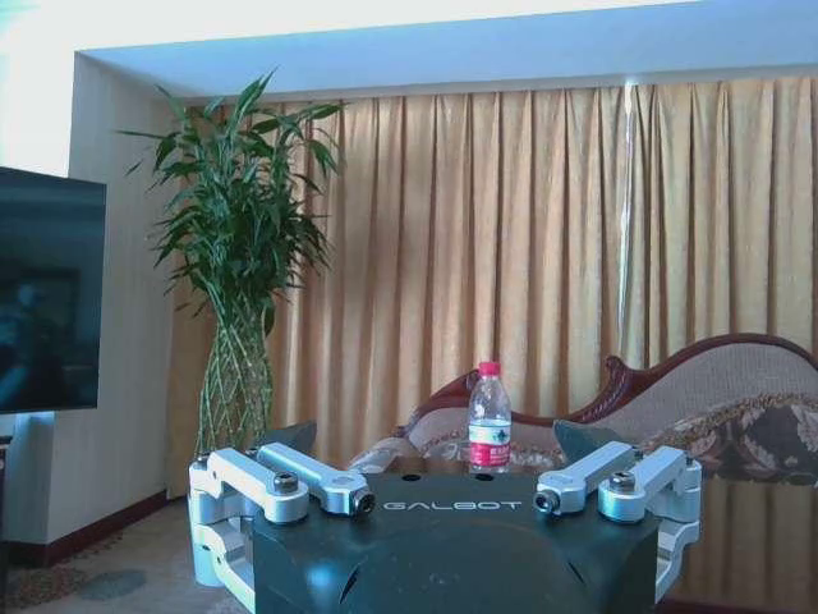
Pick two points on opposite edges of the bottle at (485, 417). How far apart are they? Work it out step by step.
Actual span ≈ 6.0 cm
Edge pixels: (469, 417), (510, 417)
Span in pixels = 510 - 469 = 41 px
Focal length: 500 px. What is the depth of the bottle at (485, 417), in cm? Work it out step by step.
Depth = focal length * actual span / span in pixels = 500 * 6.0 / 41 = 73.2 cm
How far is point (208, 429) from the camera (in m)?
2.106
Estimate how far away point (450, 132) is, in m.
2.737
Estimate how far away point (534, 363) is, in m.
2.618
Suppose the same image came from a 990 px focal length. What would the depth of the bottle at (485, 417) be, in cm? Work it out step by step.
Depth = focal length * actual span / span in pixels = 990 * 6.0 / 41 = 144.9 cm
